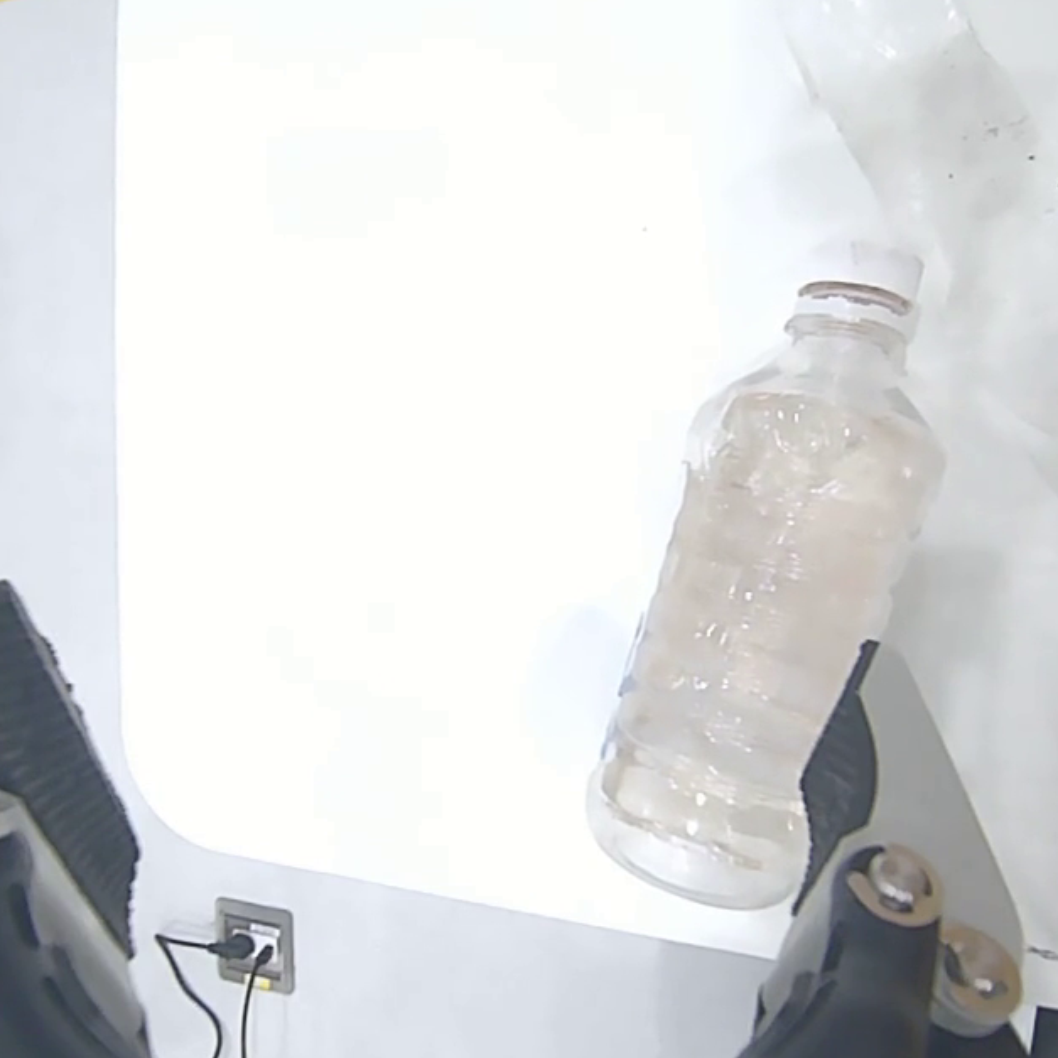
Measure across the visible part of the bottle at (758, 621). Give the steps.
True size ≈ 17.8 cm
Edges: (667, 888), (886, 248)
Size in pixels = √((886 − 667)² + (888 − 248)²) = 676 px
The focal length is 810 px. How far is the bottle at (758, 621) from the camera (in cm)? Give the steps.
Distance = focal length × true size ÷ size in pixels = 810 × 17.8 ÷ 676 = 21.3 cm
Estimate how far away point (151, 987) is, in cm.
111.7
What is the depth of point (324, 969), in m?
1.03
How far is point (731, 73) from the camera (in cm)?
24.7
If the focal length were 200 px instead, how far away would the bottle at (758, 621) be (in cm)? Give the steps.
Distance = focal length × true size ÷ size in pixels = 200 × 17.8 ÷ 676 = 5.3 cm
